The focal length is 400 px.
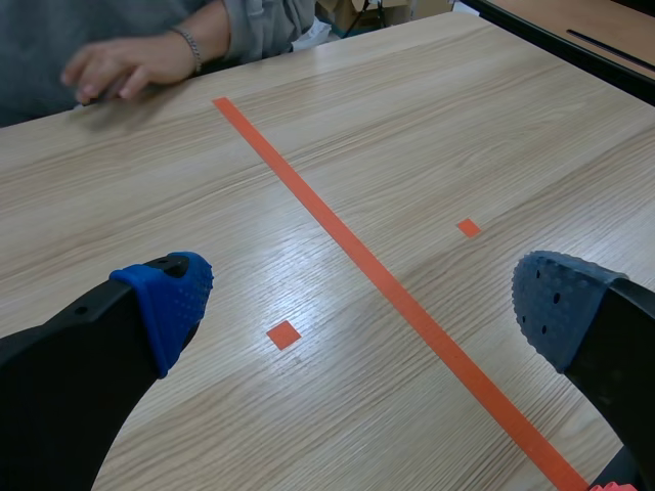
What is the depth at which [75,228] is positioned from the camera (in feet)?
1.211

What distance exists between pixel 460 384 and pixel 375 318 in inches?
3.24

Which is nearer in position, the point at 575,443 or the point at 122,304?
the point at 122,304

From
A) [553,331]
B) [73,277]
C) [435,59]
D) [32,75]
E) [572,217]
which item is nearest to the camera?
[553,331]

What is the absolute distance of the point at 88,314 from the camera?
7.3 cm

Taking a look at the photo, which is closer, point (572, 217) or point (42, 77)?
point (572, 217)

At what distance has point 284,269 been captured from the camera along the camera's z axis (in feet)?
1.175

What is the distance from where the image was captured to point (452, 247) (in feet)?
1.278

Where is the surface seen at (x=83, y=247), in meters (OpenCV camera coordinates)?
(-0.221, -0.006, 0.357)

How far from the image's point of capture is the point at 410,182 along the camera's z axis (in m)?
0.442

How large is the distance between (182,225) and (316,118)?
8.78 inches

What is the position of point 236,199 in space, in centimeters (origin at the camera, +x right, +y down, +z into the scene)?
(-9.5, -5.4, 40.6)

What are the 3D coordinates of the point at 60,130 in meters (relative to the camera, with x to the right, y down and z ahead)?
(-0.306, -0.140, 0.450)

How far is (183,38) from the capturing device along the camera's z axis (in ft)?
1.652

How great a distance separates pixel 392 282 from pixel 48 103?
495 millimetres

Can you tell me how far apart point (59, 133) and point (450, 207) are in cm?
44.0

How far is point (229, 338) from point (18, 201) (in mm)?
260

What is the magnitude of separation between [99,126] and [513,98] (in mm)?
541

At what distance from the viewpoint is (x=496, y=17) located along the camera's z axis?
79.5cm

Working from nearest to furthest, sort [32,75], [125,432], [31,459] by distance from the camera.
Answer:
[31,459] < [125,432] < [32,75]

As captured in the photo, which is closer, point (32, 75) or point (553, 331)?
point (553, 331)

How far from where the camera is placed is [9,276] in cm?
33.3

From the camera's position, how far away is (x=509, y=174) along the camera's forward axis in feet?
1.519
